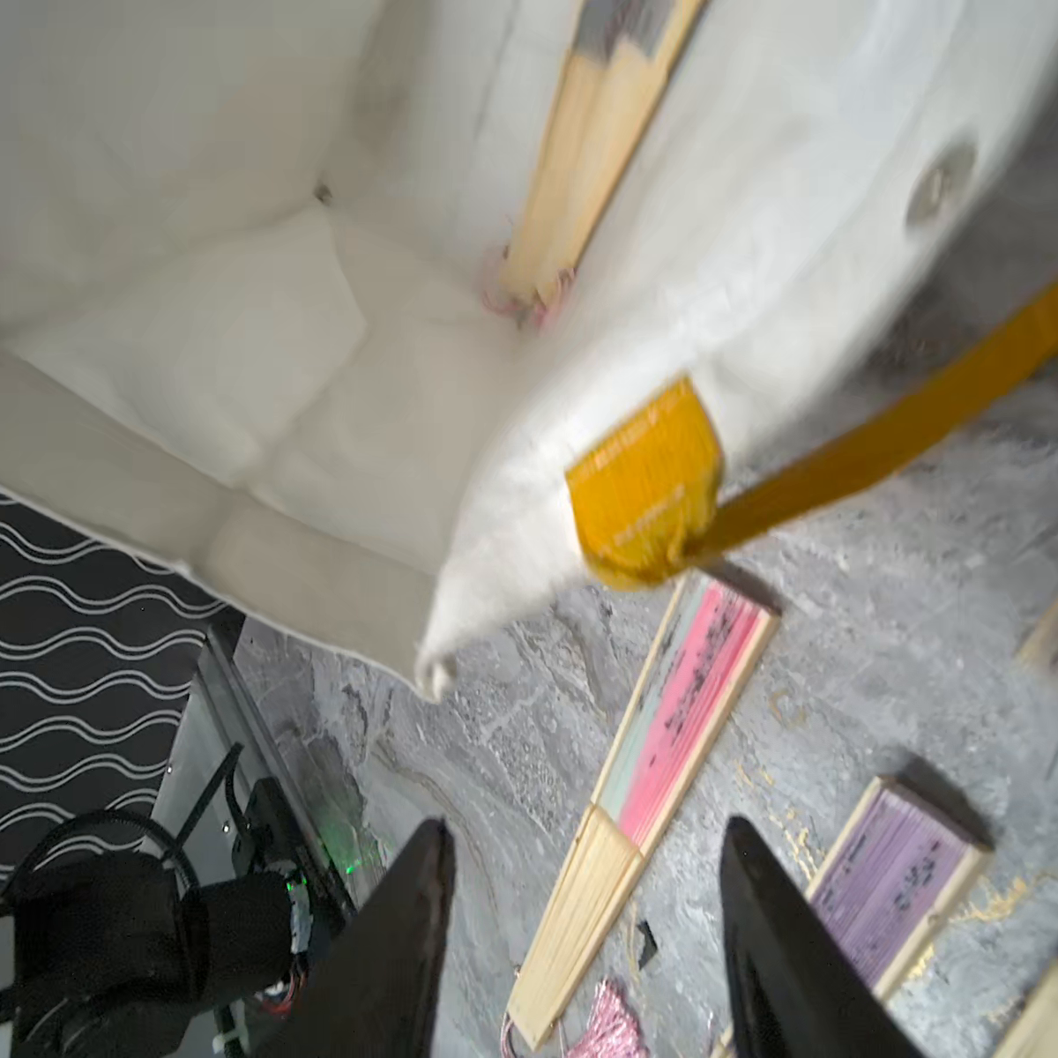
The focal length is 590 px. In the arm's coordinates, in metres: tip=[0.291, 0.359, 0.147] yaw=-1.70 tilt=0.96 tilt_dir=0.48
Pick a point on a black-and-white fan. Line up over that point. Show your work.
Black-and-white fan: pixel (591, 157)
Going straight down, the gripper lands at: (857, 778)
Error right in the picture ≈ -0.050 m
Error up in the picture ≈ 0.207 m
Picture right, in the arm's axes = (cos(yaw), sin(yaw)) = (cos(-1.70), sin(-1.70)) = (-0.129, -0.992)
Picture up, in the arm's axes = (-sin(yaw), cos(yaw)) = (0.992, -0.129)
Move = error right × picture right + error up × picture up = -0.050 × (-0.129, -0.992) + 0.207 × (0.992, -0.129) = (0.212, 0.023) m
Target = tip + move = (0.291, 0.359) + (0.212, 0.023) = (0.503, 0.382) m
Length of the move = √(0.212² + 0.023²) = 0.213 m
Lined up to begin with (within 0.02 m)? 0.213 ≥ 0.02, so no
